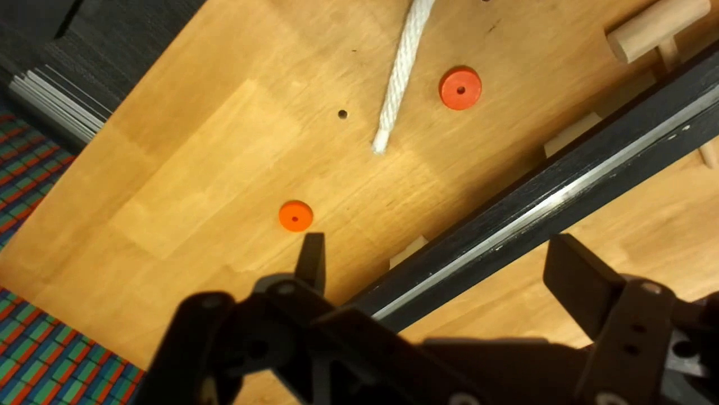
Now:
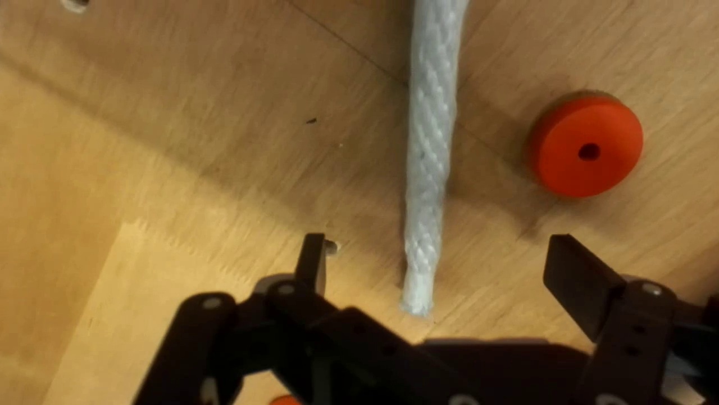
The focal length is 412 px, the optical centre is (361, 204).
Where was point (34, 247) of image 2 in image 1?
[194, 82]
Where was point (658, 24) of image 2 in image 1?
[494, 45]
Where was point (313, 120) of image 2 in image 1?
[355, 50]
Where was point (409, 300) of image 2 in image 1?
[375, 144]
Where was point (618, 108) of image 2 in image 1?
[474, 74]
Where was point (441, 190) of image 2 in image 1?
[401, 94]
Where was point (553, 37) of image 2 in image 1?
[456, 40]
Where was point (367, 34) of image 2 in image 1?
[387, 20]
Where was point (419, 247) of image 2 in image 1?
[386, 118]
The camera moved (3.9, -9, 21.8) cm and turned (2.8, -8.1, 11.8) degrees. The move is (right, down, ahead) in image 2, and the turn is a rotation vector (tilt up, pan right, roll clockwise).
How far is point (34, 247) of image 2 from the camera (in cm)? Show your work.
In image 1: (194, 82)
Lens distortion: small
With the camera's turn undone = (194, 82) rotated by (-2.8, 8.1, -11.8) degrees = (242, 137)
Shift in x = 242 - 34 = 208 px
Pixels from centre = 242 - 361 = -119 px
Depth = (focal length × move right - pixels from centre × move ahead) / shift = (412 × 3.9 - (-119) × 21.8) / 208 = (1606.8 - (-2594.2)) / 208 = 4201 / 208 = 20.2 cm
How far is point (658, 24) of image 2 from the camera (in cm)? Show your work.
In image 1: (494, 45)
Lens distortion: small
With the camera's turn undone = (494, 45) rotated by (-2.8, 8.1, -11.8) degrees = (523, 30)
Shift in x = 523 - 658 = -135 px
Pixels from centre = 523 - 361 = 162 px
Depth = (focal length × move right - pixels from centre × move ahead) / shift = (412 × 3.9 - 162 × 21.8) / (-135) = (1606.8 - 3531.6) / (-135) = -1924.8 / (-135) = 14.3 cm
